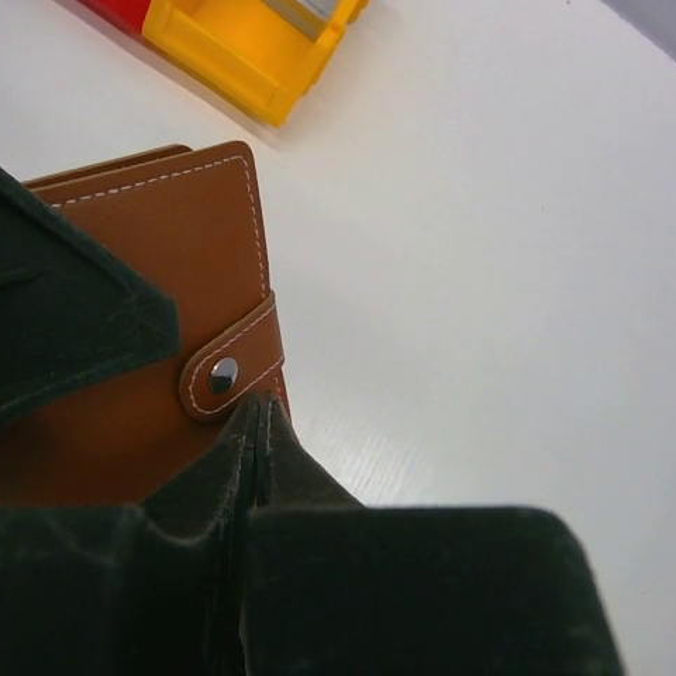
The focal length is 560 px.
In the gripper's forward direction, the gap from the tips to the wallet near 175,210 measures 19 millimetres.
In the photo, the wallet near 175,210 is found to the left of the gripper.
